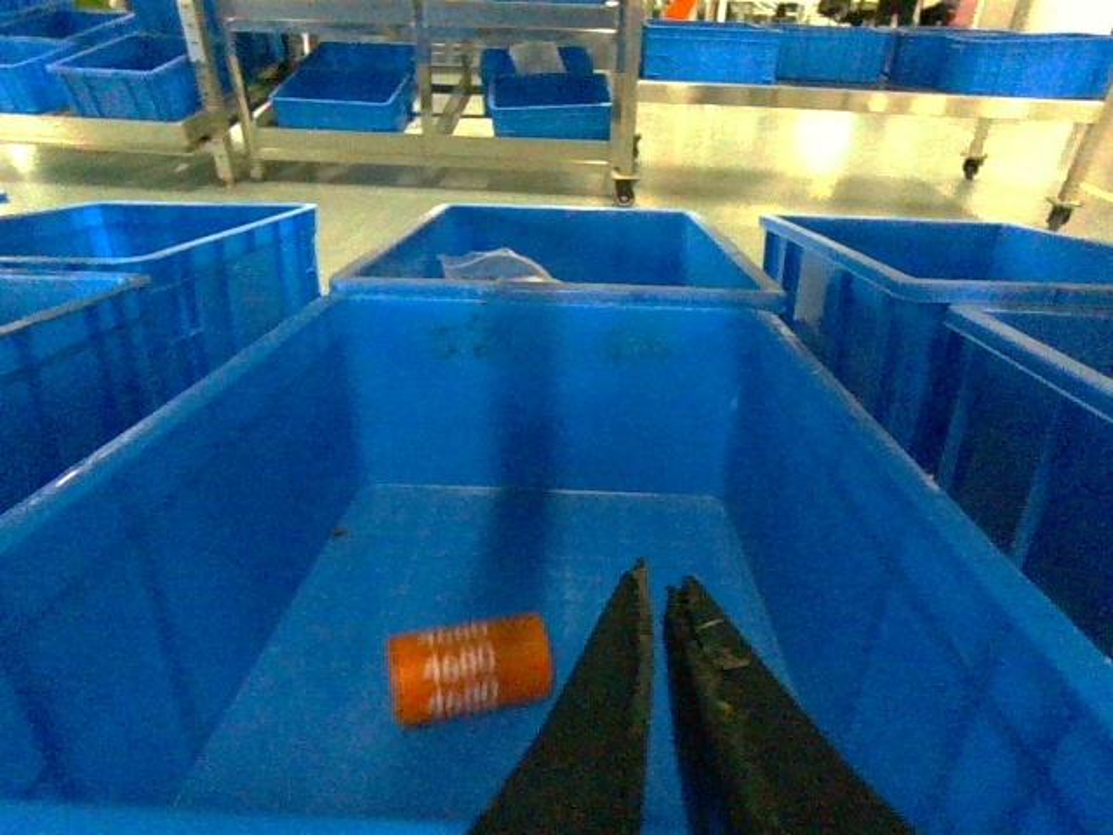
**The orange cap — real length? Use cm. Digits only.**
8

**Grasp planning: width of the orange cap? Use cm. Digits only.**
4

